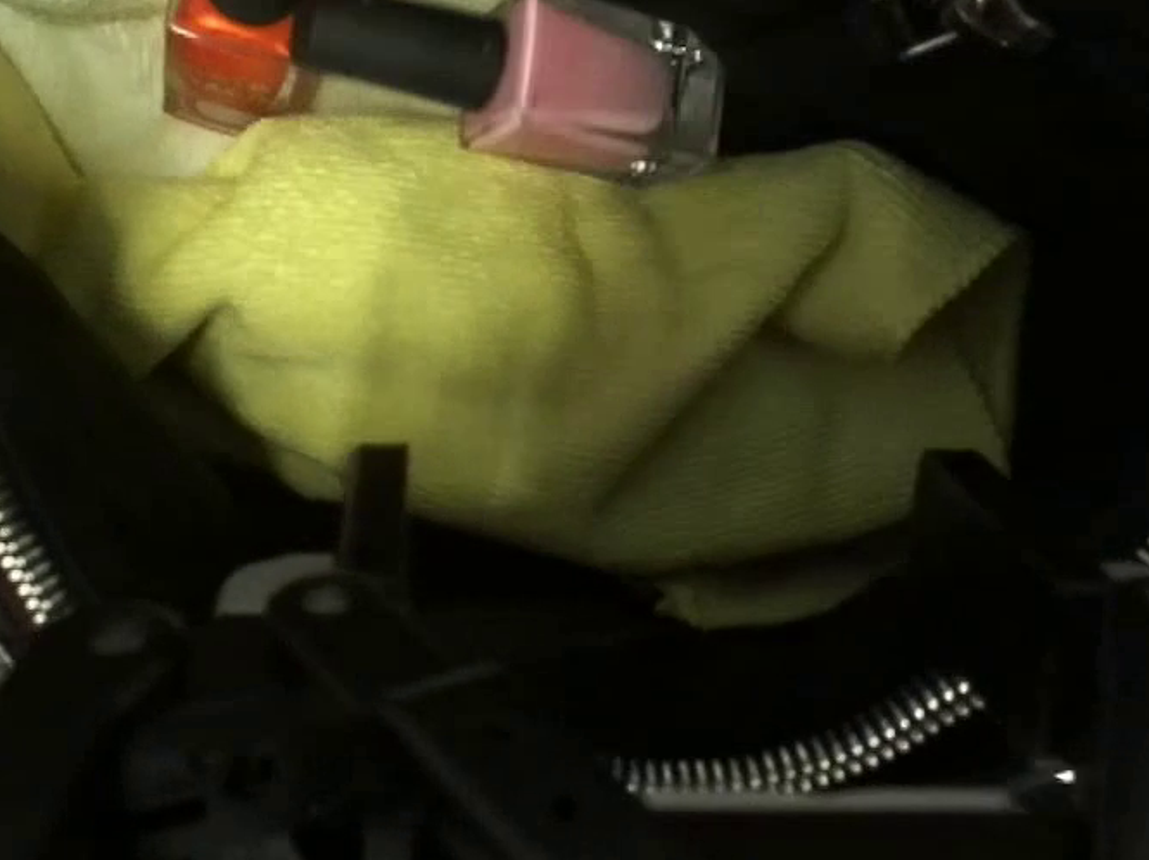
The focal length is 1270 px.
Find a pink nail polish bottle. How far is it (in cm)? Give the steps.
Location: (584, 83)
Opposite edges: (298, 25), (718, 112)
Span in pixels = √((718 − 298)² + (112 − 25)²) = 429 px
Actual span ≈ 8.0 cm
Distance = focal length × actual span ÷ span in pixels = 1270 × 8.0 ÷ 429 = 23.7 cm
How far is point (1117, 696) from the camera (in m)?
0.099
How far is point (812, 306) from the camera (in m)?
0.239
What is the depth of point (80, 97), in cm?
26.3
